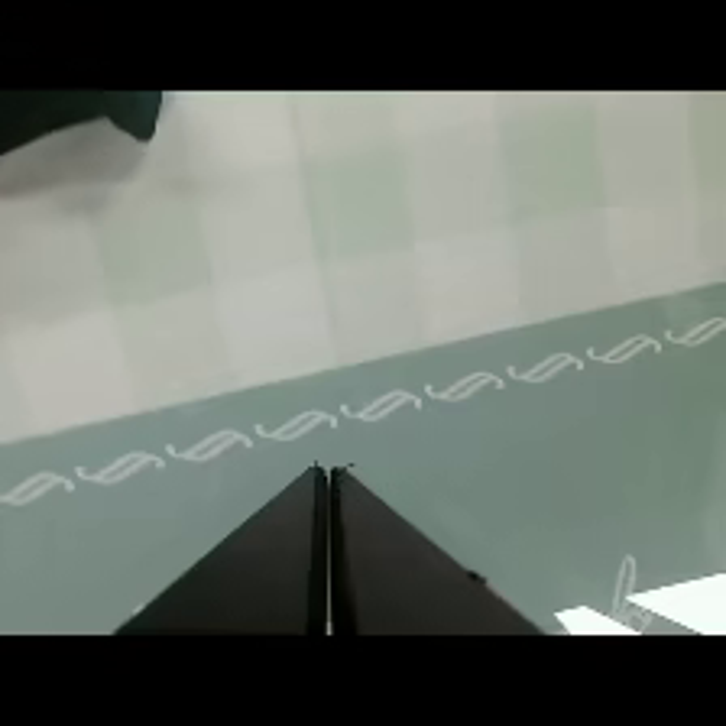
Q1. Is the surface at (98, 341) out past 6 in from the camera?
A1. Yes

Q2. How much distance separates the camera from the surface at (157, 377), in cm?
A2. 29.2 cm

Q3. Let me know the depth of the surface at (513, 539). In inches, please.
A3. 12.8 in

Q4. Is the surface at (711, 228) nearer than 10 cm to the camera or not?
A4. No

